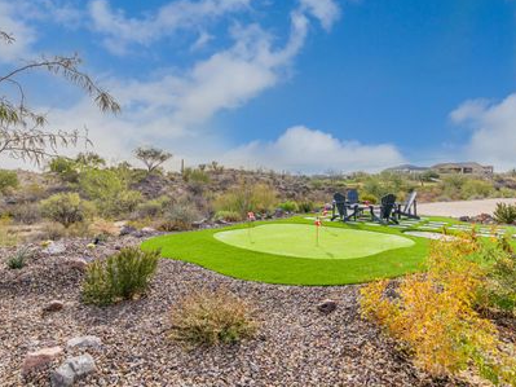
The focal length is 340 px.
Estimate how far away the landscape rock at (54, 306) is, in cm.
491.8
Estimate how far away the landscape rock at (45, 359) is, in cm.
328.5
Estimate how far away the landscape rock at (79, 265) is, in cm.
646.1
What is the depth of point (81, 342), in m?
3.615
